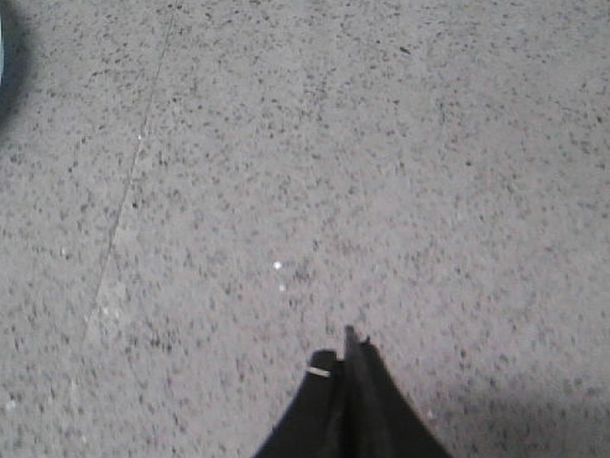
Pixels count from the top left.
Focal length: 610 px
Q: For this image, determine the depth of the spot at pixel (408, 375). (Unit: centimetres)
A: 23.2 centimetres
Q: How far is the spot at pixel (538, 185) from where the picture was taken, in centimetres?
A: 26.8 centimetres
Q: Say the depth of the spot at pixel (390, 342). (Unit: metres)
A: 0.239 metres
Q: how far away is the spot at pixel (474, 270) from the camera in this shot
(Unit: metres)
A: 0.251 metres
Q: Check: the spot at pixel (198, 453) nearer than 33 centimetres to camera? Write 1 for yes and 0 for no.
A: 1
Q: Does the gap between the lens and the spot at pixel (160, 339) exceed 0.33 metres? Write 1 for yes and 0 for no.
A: 0
